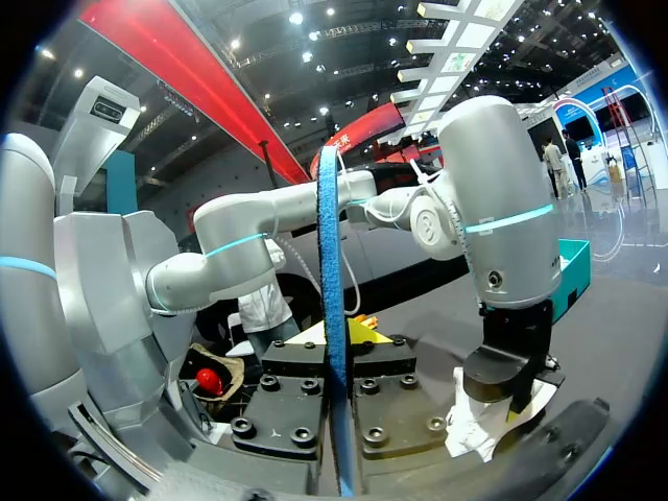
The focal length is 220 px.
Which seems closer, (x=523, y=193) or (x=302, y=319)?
(x=523, y=193)

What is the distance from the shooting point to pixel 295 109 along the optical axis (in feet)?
19.45

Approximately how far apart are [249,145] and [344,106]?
3.36 metres

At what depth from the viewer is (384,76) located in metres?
5.42

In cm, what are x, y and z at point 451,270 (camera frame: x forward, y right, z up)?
(256.1, 147.8, -38.6)

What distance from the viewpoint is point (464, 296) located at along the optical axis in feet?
2.51

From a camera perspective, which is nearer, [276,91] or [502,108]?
[502,108]

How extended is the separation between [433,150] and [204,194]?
7956mm

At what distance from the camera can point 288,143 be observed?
275.37 inches

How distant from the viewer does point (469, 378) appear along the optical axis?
152 mm

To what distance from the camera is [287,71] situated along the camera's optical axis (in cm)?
451.9

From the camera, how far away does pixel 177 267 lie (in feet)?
1.15

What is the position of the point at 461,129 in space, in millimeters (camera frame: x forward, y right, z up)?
(152, 108, 96)

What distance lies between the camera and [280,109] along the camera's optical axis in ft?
18.80

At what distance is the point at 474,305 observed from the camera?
668mm

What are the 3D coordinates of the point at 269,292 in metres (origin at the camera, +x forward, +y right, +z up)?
(1.386, -0.440, -0.342)

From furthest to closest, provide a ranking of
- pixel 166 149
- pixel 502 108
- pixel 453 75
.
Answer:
pixel 453 75, pixel 166 149, pixel 502 108

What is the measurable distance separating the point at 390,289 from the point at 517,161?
8.656 feet

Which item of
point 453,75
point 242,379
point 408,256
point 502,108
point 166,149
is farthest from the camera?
point 453,75

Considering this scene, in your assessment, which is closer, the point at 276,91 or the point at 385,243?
the point at 385,243

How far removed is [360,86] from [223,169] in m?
5.09

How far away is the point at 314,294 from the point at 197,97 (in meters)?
5.18

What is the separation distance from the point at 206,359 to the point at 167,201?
22.235 ft
